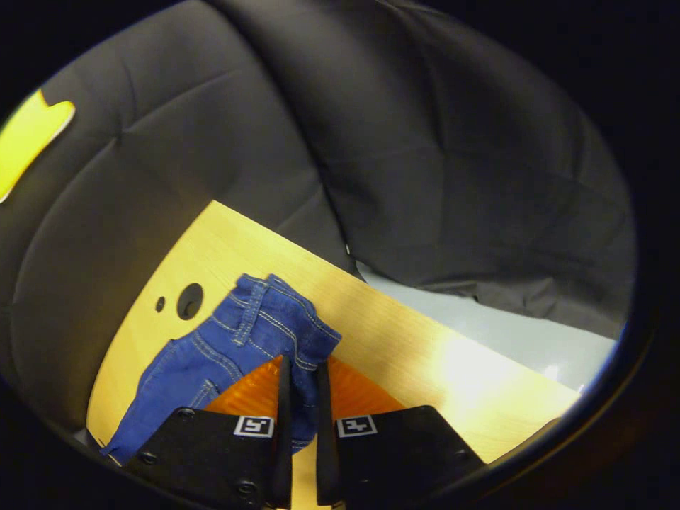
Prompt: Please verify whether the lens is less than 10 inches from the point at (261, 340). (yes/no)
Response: Yes.

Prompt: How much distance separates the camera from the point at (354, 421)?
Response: 2.3 inches.

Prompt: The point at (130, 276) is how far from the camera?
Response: 9.3 inches.

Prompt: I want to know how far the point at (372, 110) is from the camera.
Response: 12.4 inches.

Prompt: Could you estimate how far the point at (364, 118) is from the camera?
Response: 13.2 inches.

